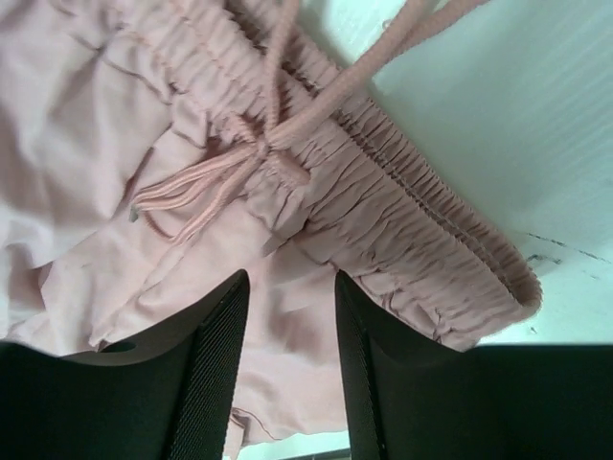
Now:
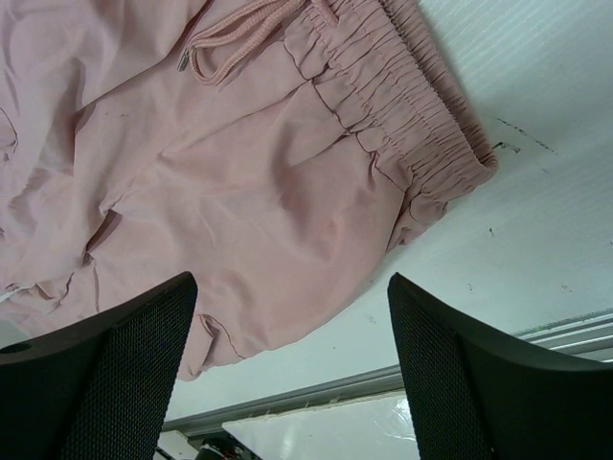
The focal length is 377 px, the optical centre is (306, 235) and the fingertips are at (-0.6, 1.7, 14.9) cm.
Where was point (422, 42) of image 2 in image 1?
[425, 177]
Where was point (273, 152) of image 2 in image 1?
[265, 309]
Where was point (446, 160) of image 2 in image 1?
[475, 301]
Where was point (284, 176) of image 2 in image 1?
[284, 323]
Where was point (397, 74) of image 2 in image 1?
[400, 222]
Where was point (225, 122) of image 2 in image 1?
[200, 282]
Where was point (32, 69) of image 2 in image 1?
out of view
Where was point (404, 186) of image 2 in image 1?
[430, 329]
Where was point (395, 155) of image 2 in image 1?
[414, 298]
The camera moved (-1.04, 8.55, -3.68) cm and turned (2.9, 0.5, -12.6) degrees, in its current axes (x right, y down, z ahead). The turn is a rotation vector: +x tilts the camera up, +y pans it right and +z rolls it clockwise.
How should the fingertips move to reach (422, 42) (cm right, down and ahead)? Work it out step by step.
In image 1: (425, 177)
Lens distortion: small
Without the rotation = (425, 177) rotated by (-2.9, -0.5, 12.6) degrees = (428, 223)
Parallax in y = 223 - 42 = 181 px
Pixels from centre = 223 - 235 = -12 px
Depth = (focal length * move down - pixels from centre * move ahead) / parallax = (377 * 8.55 - (-12) * (-3.68)) / 181 = (3223.35 - 44.16) / 181 = 3179.19 / 181 = 17.6 cm
Right of the camera = (x - centre x) * depth / focal length = (422 - 306) * 17.6 / 377 = 5.4 cm
Down from the camera = (y - centre y) * depth / focal length = (42 - 235) * 17.6 / 377 = -9.0 cm
Offset = (right, down, depth) - fingertips = (5.4, -9.0, 17.6) - (-0.6, 1.7, 14.9) = (6.0, -10.7, 2.7) cm
Between the fingers? no
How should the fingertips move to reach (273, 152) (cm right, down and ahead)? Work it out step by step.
In image 1: (265, 309)
Lens distortion: small
Without the rotation = (265, 309) rotated by (-2.9, -0.5, 12.6) degrees = (244, 318)
Parallax in y = 318 - 152 = 166 px
Pixels from centre = 318 - 235 = 83 px
Depth = (focal length * move down - pixels from centre * move ahead) / parallax = (377 * 8.55 - 83 * (-3.68)) / 166 = (3223.35 - (-305.44)) / 166 = 3528.79 / 166 = 21.3 cm
Right of the camera = (x - centre x) * depth / focal length = (273 - 306) * 21.3 / 377 = -1.9 cm
Down from the camera = (y - centre y) * depth / focal length = (152 - 235) * 21.3 / 377 = -4.7 cm
Offset = (right, down, depth) - fingertips = (-1.9, -4.7, 21.3) - (-0.6, 1.7, 14.9) = (-1.3, -6.4, 6.4) cm
Between the fingers? no
